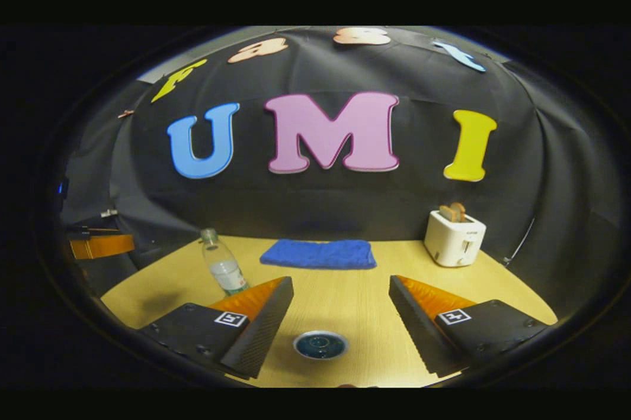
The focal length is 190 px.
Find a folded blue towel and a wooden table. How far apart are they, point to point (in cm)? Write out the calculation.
Folded blue towel: pixel (317, 255), depth ≈ 58.0 cm
Wooden table: pixel (361, 301), depth ≈ 39.3 cm
Gap in the image plane ≈ 14.5 cm
Depth gap = 58.0 − 39.3 = 18.7 cm
Distance = √(gap in the image plane² + depth gap²) = √(14.5² + 18.7²) = 23.7 cm
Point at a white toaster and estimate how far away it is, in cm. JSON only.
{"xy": [454, 238], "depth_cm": 45.3}
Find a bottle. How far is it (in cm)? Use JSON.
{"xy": [224, 269], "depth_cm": 29.1}
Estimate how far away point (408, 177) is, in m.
0.57
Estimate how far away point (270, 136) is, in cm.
52.3
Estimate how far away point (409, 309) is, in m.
0.10
